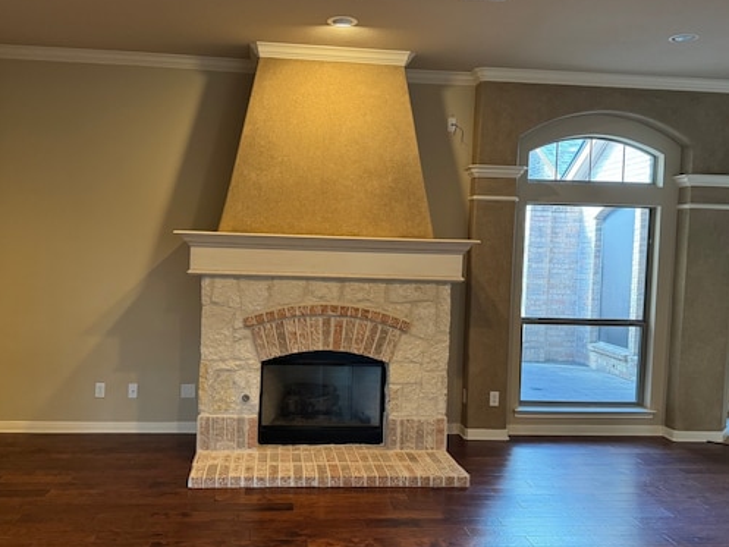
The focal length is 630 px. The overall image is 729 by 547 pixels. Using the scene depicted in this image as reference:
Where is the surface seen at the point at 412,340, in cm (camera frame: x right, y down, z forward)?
(32, 46, 425)

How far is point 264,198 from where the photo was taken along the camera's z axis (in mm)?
4081

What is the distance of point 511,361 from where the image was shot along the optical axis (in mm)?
5034

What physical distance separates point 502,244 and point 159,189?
2.60 meters

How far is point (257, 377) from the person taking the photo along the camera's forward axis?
13.4 feet

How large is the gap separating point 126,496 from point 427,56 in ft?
11.2

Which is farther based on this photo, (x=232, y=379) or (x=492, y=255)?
(x=492, y=255)

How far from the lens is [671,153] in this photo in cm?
514

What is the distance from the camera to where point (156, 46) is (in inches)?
167

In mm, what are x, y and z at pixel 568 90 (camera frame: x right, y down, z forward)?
(1533, -1384, 4850)

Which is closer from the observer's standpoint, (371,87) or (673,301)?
(371,87)

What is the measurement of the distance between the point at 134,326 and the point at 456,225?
2.56 m

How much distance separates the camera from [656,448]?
4849 millimetres

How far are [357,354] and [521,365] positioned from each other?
157 centimetres

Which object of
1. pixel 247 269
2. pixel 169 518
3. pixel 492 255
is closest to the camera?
pixel 169 518

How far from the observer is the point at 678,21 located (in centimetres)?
370

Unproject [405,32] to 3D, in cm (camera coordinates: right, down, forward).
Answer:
(25, -150, 394)

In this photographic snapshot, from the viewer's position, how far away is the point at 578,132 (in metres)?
5.01

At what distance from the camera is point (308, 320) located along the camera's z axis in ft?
13.5

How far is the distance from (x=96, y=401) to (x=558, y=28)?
402cm

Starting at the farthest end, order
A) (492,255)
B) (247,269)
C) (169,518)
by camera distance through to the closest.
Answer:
(492,255) > (247,269) > (169,518)

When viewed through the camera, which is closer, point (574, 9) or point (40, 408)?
point (574, 9)

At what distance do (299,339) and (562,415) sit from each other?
7.67 feet
